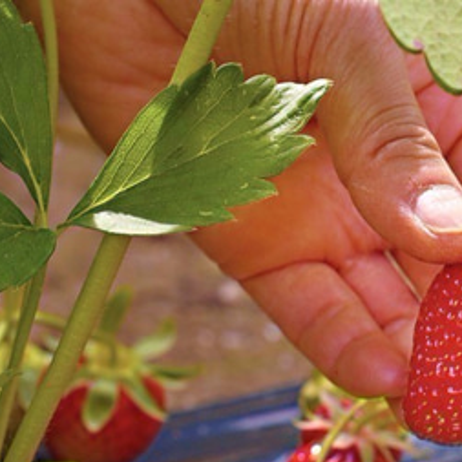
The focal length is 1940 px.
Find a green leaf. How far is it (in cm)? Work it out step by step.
Pixel: (199, 154)
Edge pixels: (68, 223), (324, 81)
Span in the image = √((324 - 68)² + (223 - 81)²) = 293 px
Real span ≈ 4.8 cm
Distance from the camera = focal length × real span / span in the image = 1940 × 4.8 / 293 = 31.8 cm
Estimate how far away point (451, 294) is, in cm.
35.0
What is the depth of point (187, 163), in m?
0.319
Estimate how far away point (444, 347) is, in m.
0.348
